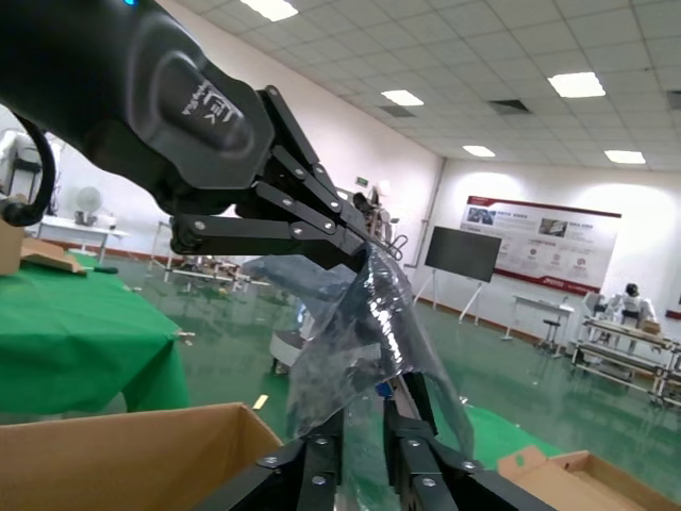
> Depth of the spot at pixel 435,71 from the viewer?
Roughly 6.30m.
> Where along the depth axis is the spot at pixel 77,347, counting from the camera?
I'd estimate 1.09m.
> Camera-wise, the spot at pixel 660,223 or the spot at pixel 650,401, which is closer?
The spot at pixel 650,401.
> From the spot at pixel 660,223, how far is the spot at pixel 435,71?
5.03m
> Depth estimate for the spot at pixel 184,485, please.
0.55m from the camera.
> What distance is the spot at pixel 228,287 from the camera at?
I'd estimate 6.05m.
